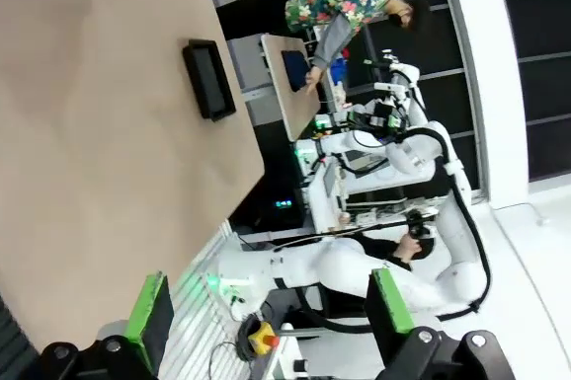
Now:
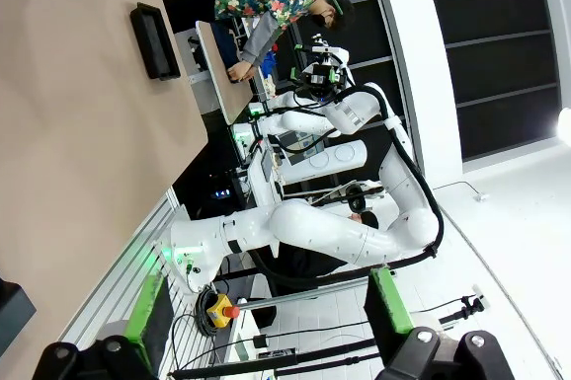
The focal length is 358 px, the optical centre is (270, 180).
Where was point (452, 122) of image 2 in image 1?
[521, 141]
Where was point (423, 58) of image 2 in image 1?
[495, 72]
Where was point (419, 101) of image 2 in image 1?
[488, 117]
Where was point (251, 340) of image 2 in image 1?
[290, 363]
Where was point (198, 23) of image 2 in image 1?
[264, 36]
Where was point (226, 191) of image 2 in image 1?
[288, 202]
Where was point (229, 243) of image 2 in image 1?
[275, 280]
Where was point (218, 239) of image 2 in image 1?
[265, 275]
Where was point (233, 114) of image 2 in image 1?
[297, 130]
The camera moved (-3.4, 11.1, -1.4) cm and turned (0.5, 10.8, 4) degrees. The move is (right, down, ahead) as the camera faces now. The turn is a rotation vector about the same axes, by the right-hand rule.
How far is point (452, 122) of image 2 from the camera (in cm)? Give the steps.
In image 1: (521, 141)
Lens distortion: too large to triangulate
Depth: about 454.4 cm
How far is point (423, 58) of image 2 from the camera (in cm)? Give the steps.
In image 1: (495, 72)
Lens distortion: too large to triangulate
Depth: about 429.8 cm
